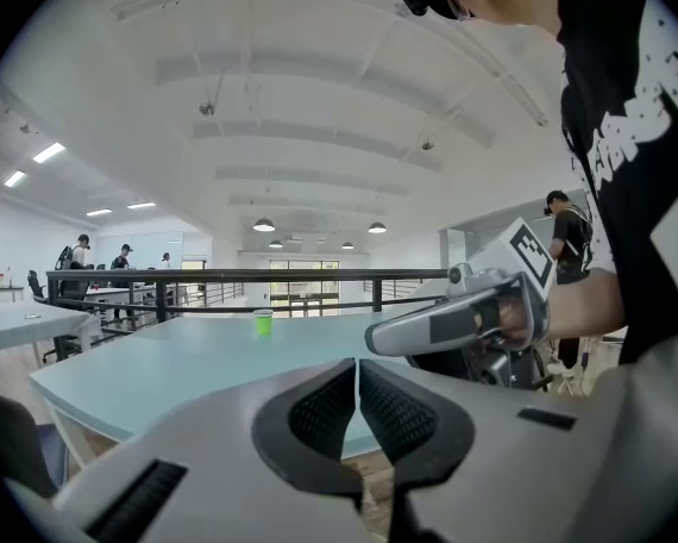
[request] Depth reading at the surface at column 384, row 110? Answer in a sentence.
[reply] The camera is separated from the surface at column 384, row 110 by 2.42 m.
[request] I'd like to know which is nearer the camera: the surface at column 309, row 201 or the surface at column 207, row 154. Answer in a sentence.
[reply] Of the surface at column 309, row 201 and the surface at column 207, row 154, the shallower in depth is the surface at column 207, row 154.
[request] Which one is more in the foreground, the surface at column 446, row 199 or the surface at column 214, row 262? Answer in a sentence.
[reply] Between the surface at column 446, row 199 and the surface at column 214, row 262, the one more in the foreground is the surface at column 446, row 199.
